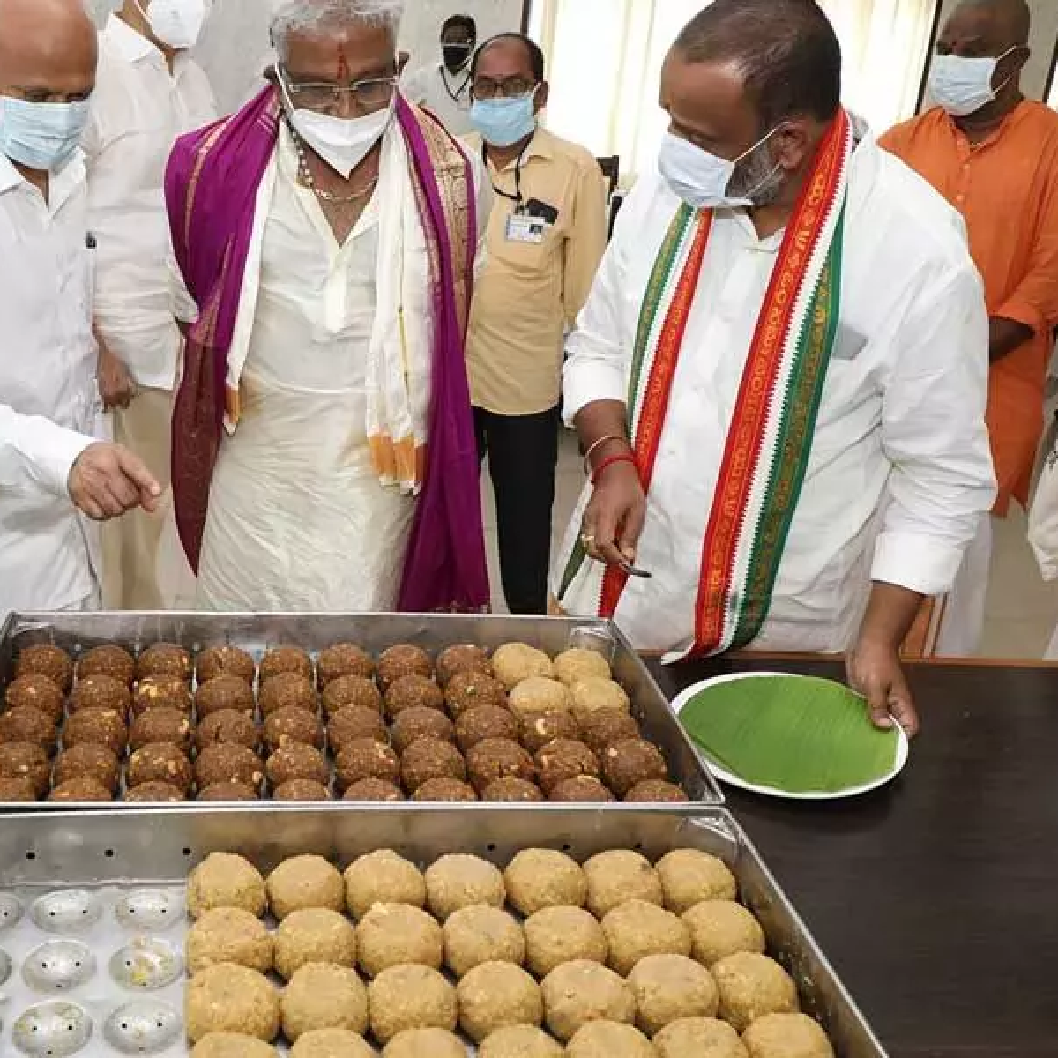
Between the white face mask at (707, 173) and the eyeglasses at (335, 92), the nearer to the camera turns out to be the white face mask.
In the real scene, the white face mask at (707, 173) and the eyeglasses at (335, 92) are separated by 0.5 m, point to point.
